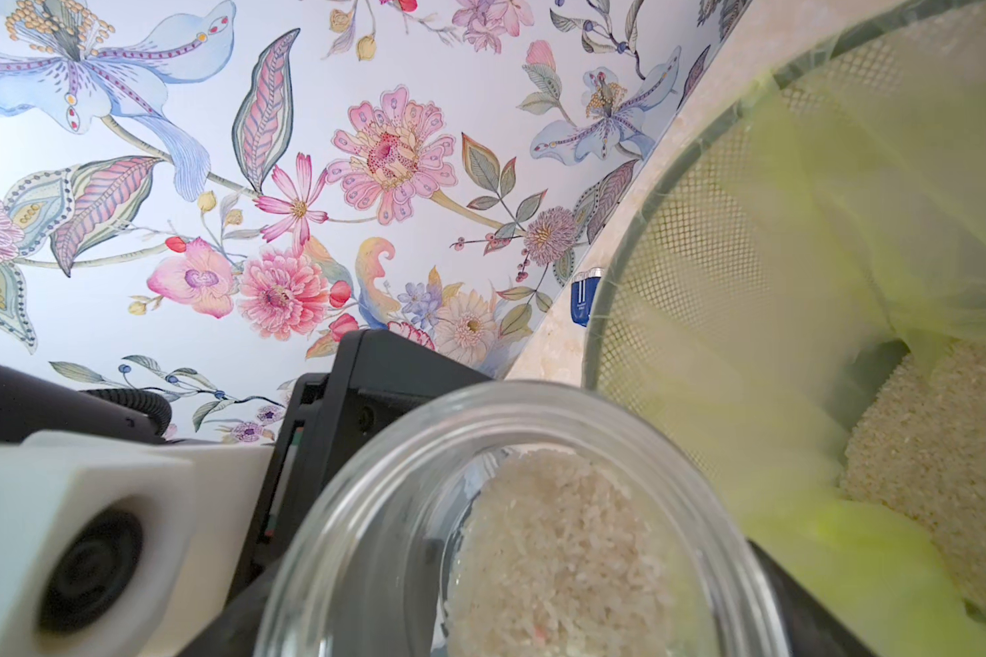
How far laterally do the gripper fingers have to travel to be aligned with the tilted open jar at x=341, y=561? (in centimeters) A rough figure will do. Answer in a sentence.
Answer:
Measured sideways from the fingers, the position of the tilted open jar at x=341, y=561 is 3 centimeters to the left.
